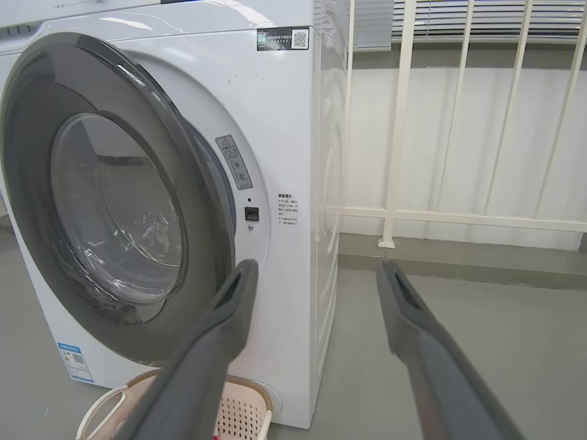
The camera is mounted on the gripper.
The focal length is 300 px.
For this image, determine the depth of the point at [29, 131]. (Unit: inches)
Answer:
It's about 19.4 in away.
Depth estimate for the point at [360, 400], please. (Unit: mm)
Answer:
The point at [360, 400] sits about 675 mm away.
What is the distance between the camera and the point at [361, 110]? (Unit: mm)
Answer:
1369 mm from the camera.
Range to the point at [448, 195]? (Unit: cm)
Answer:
135.4 cm, roughly.
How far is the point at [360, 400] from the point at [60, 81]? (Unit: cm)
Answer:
Roughly 83.0 cm.
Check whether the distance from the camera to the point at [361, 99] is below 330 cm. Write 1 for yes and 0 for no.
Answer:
1
